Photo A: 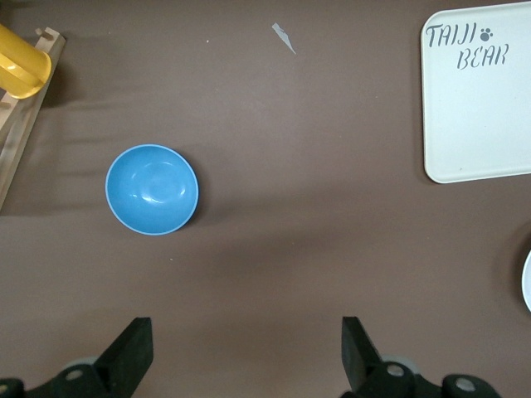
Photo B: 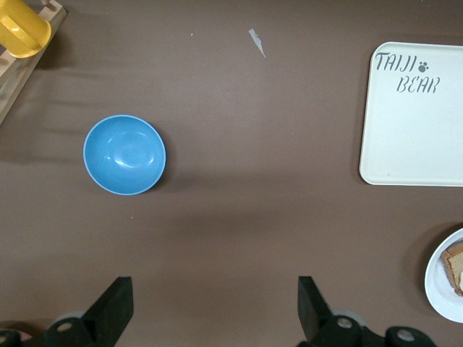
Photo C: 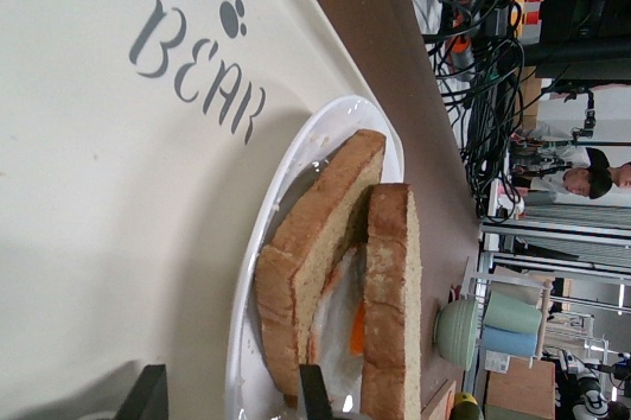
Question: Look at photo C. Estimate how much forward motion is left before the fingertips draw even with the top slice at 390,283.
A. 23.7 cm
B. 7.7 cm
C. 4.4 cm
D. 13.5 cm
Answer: C

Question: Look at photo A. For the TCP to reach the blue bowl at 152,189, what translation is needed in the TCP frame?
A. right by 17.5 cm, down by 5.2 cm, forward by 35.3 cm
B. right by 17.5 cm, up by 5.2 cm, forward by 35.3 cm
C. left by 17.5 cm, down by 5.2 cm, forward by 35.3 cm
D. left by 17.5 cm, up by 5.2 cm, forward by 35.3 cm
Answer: D

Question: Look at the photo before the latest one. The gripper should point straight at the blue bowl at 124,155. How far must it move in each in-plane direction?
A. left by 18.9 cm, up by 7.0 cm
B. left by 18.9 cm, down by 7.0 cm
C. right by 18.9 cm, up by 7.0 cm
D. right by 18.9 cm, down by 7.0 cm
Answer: A

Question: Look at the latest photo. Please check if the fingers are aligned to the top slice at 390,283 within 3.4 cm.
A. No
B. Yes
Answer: A

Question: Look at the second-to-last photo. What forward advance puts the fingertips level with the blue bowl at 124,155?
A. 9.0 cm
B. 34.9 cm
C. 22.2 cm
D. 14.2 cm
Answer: B

